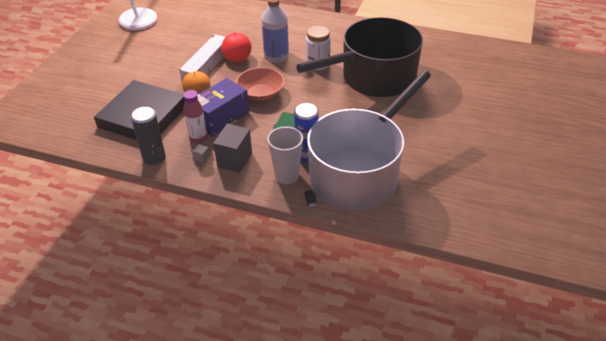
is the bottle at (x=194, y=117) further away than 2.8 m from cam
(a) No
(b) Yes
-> a
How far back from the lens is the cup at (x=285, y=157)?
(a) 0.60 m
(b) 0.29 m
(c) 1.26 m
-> c
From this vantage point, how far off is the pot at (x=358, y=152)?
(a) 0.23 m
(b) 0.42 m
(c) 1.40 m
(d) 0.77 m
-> c
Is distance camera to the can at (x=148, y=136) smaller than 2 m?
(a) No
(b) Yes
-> b
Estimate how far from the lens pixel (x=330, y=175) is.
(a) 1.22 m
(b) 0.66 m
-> a
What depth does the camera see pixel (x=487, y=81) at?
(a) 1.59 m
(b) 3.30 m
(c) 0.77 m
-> a
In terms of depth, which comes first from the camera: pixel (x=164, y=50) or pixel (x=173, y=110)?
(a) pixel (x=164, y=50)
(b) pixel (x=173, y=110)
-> b
